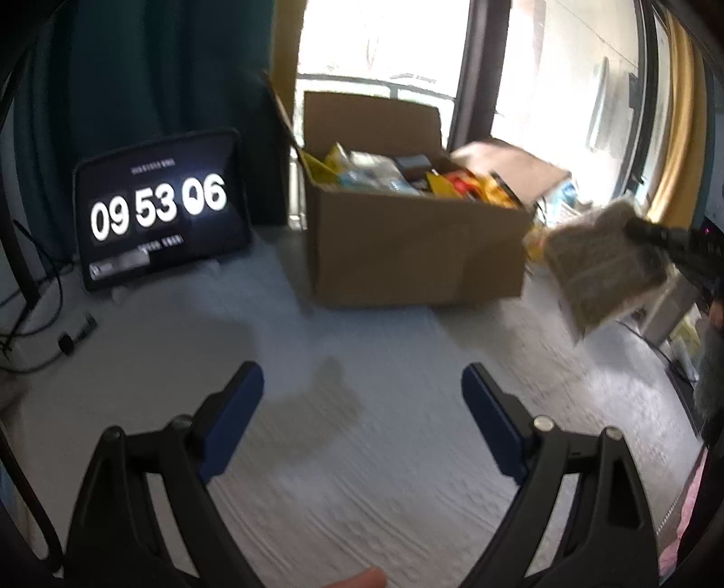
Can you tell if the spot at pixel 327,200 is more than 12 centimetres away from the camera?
yes

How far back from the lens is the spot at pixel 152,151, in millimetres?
roughly 246 millimetres

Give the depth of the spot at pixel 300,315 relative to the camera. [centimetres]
roughly 28.7 centimetres

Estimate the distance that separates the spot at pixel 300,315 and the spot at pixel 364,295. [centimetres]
roughly 7.4 centimetres

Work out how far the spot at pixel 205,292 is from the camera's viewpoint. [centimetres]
roughly 29.0 centimetres

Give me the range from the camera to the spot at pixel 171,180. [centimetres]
roughly 27.1 centimetres

